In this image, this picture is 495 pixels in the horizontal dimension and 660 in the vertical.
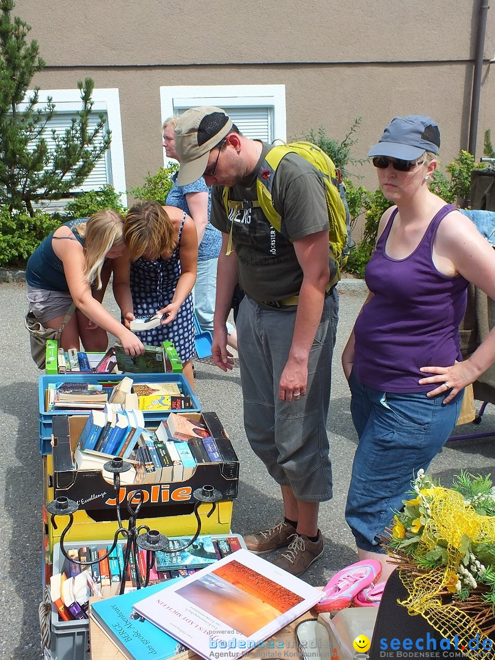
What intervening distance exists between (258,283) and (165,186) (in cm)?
604

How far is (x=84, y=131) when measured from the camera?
7793 mm

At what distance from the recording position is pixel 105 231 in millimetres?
3506

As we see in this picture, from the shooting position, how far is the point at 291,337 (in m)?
2.60

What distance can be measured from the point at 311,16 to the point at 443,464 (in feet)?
22.9

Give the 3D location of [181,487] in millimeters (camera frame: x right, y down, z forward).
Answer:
(-247, 586, 2434)

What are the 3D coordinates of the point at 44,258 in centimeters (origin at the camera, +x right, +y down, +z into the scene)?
(-123, -43, 394)

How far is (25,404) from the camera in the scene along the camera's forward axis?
4.71 meters

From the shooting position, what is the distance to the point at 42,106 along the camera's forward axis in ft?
27.3

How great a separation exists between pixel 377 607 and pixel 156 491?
1048 mm

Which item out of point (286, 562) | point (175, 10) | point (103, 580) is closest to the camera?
point (103, 580)

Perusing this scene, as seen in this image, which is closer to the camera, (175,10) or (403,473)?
(403,473)

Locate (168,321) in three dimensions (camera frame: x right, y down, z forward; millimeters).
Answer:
(-473, -49, 3902)

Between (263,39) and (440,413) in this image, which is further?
(263,39)

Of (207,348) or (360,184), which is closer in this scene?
(207,348)

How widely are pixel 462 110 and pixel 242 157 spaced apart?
8.39 meters

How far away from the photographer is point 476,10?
30.4ft

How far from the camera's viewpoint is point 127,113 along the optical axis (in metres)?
8.67

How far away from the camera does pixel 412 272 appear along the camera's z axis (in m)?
2.10

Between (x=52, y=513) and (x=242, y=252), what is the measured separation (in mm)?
1220

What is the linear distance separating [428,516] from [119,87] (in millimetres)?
8310

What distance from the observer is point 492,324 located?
11.8 feet

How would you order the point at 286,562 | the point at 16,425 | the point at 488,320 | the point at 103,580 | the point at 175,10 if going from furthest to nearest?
1. the point at 175,10
2. the point at 16,425
3. the point at 488,320
4. the point at 286,562
5. the point at 103,580
